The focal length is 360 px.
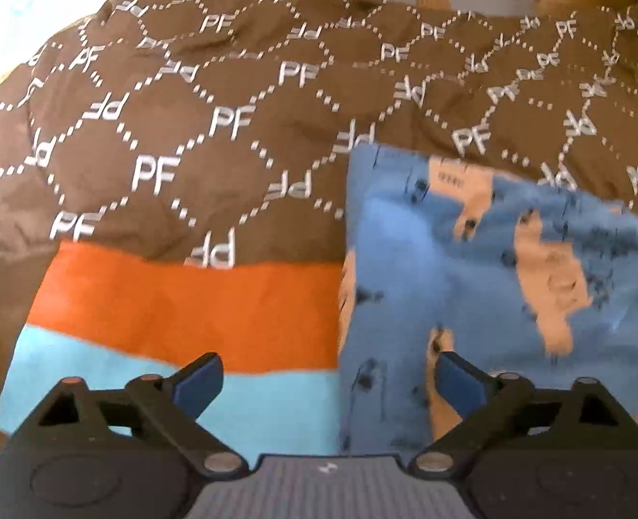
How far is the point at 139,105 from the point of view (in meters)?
0.233

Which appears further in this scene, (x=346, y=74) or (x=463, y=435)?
(x=346, y=74)

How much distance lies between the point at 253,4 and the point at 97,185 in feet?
0.867

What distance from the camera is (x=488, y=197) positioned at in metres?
0.190

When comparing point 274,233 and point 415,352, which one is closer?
point 415,352

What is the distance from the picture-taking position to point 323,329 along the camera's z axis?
0.188 meters

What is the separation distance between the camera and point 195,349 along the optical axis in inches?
7.12

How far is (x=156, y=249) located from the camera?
0.219 meters

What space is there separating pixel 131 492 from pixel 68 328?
0.159m

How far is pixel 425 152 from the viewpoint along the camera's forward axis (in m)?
0.269

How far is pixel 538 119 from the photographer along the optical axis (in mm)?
242

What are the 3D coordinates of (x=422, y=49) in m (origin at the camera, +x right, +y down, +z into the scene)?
(0.118, -0.241, 0.343)

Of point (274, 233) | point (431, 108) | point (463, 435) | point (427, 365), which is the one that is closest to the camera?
point (463, 435)

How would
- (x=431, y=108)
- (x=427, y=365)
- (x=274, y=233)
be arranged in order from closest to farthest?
(x=427, y=365) < (x=274, y=233) < (x=431, y=108)

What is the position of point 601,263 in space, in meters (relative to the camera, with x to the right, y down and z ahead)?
(0.172, 0.002, 0.166)

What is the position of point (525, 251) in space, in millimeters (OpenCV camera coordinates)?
(120, -5, 181)

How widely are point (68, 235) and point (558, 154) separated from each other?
36.4 centimetres

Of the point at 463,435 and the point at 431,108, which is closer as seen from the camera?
the point at 463,435

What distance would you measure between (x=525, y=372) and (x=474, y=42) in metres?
0.390

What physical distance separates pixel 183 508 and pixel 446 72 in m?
0.404

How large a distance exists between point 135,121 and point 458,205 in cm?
23.5

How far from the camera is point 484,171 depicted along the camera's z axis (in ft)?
0.662

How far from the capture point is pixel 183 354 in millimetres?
178
